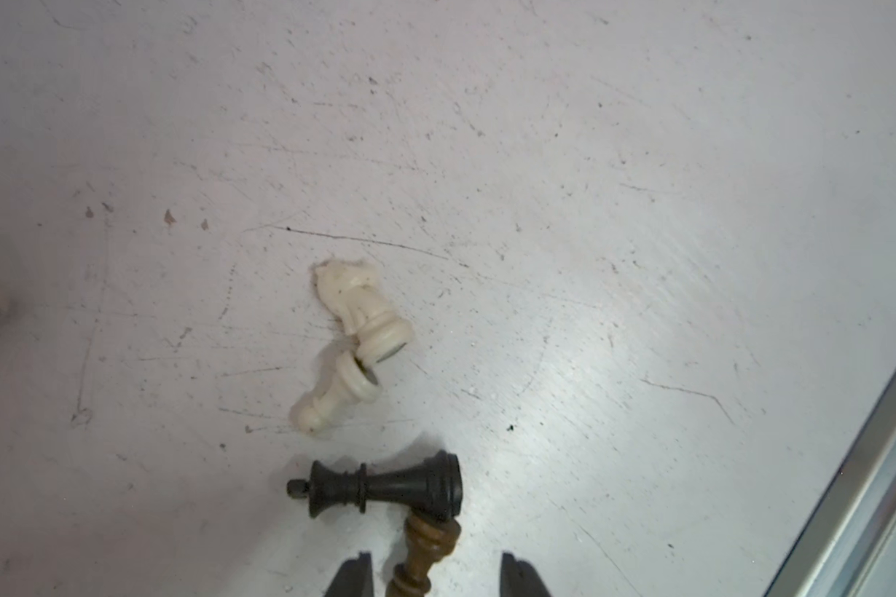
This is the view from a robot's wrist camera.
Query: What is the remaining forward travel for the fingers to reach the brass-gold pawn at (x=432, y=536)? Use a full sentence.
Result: The forward distance from the fingertips along the tool axis to the brass-gold pawn at (x=432, y=536) is 29 mm.
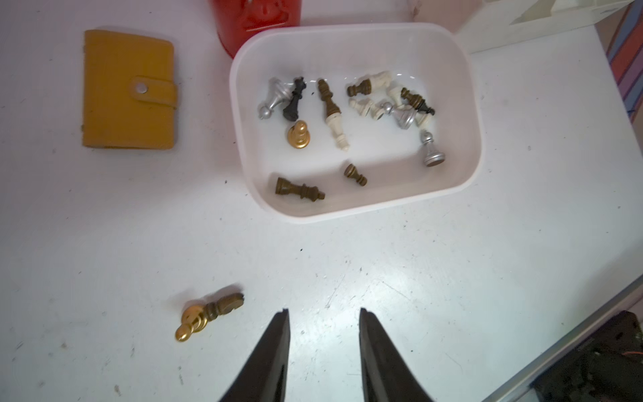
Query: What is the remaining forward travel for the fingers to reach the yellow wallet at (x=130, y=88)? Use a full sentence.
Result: The forward distance from the fingertips along the tool axis to the yellow wallet at (x=130, y=88) is 176 mm.
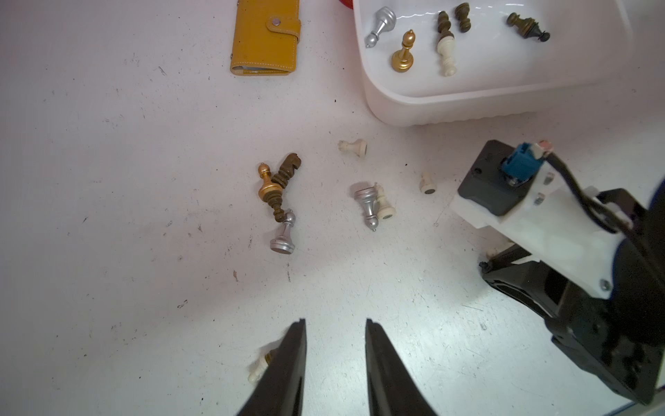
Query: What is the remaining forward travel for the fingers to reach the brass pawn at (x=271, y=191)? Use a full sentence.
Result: The forward distance from the fingertips along the tool axis to the brass pawn at (x=271, y=191) is 156 mm.
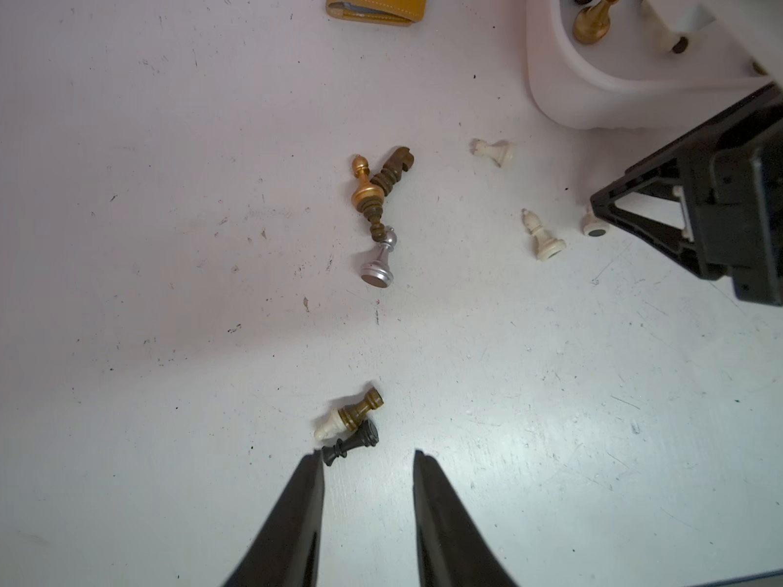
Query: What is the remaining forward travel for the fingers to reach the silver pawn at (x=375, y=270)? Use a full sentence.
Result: The forward distance from the fingertips along the tool axis to the silver pawn at (x=375, y=270) is 151 mm.
